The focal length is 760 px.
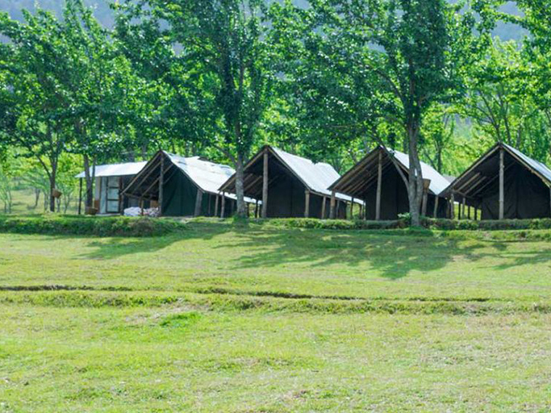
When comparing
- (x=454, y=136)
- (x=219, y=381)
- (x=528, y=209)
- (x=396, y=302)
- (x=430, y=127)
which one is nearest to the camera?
(x=219, y=381)

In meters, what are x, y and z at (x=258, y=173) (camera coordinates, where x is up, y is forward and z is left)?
(2.01, 46.89, 1.04)

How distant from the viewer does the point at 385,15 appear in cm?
3698

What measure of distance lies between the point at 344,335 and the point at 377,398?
442 centimetres

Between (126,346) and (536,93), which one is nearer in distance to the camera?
(126,346)

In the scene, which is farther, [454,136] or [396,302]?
[454,136]

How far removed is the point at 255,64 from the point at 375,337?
95.7ft

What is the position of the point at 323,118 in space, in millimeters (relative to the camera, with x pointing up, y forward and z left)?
(4239, 36512, -2285)

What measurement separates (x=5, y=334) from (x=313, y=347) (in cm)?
625

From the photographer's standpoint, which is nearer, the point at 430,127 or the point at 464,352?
the point at 464,352

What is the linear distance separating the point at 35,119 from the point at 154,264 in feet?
91.5

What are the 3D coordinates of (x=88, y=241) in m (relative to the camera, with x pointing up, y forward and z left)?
(-1.47, 31.87, 7.82)

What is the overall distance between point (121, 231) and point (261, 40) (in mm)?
13979

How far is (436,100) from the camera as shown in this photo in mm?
36089

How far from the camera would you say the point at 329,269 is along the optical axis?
23.9m

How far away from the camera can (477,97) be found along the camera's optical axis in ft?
172

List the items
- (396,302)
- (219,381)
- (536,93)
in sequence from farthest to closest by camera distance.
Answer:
1. (536,93)
2. (396,302)
3. (219,381)

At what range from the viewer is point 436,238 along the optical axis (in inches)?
1259

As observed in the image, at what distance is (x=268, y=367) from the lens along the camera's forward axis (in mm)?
12220

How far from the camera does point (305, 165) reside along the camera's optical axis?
48.1 metres

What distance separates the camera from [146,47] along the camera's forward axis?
4066 cm

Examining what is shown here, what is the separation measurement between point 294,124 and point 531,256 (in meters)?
16.0

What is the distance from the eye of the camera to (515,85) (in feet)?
116
